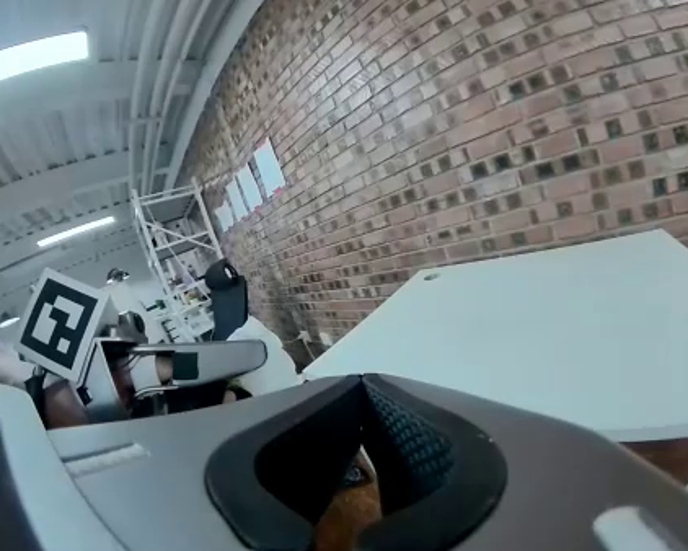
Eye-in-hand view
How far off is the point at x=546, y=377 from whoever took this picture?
258mm

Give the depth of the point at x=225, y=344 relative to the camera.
189mm

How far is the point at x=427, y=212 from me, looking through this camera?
819mm

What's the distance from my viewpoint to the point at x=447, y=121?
644mm

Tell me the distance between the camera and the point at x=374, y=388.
97mm

